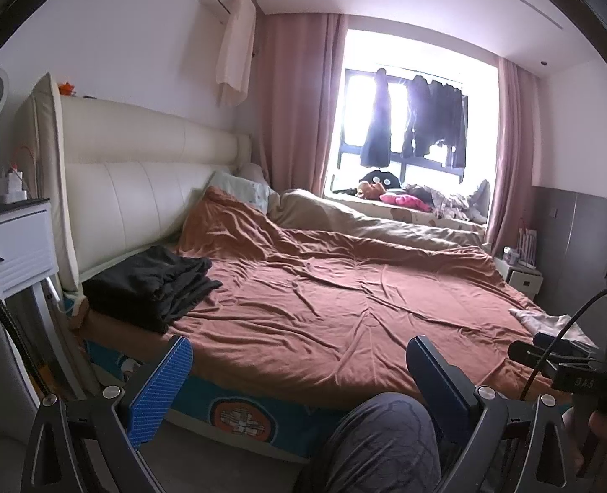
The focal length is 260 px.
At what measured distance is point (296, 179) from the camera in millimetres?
2038

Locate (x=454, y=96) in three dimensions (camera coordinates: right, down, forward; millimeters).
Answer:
(1541, -1546, 1965)

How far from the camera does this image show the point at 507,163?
162.0 cm

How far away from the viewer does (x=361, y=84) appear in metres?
2.46

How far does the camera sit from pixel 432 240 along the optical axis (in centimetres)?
141.2

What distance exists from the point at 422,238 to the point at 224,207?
1.14 meters

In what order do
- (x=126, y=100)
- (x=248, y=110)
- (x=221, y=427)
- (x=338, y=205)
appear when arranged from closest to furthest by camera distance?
(x=221, y=427) → (x=126, y=100) → (x=338, y=205) → (x=248, y=110)

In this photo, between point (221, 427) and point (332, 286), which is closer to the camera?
point (221, 427)

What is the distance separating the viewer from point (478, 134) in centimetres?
216.6

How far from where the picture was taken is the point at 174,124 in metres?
1.11

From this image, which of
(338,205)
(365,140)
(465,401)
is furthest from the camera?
(365,140)

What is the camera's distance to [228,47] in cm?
120.4

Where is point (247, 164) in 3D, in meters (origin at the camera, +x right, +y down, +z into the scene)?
(-0.417, -0.624, 1.857)

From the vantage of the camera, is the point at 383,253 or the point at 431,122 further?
the point at 431,122

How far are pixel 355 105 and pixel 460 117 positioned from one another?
117.2cm

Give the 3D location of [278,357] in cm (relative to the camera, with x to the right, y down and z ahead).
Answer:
(-4.8, 21.5, 46.6)

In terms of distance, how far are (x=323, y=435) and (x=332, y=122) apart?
2026 millimetres

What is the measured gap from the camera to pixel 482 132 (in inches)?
82.92

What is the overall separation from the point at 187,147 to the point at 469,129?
279.5 centimetres

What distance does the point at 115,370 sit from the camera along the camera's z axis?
485mm

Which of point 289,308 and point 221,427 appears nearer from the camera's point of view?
point 221,427

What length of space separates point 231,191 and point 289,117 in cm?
92.0

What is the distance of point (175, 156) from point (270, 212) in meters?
0.64
